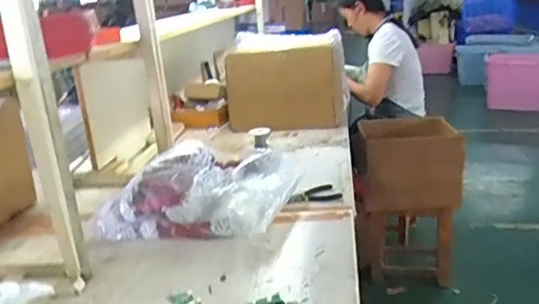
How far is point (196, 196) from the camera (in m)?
1.038
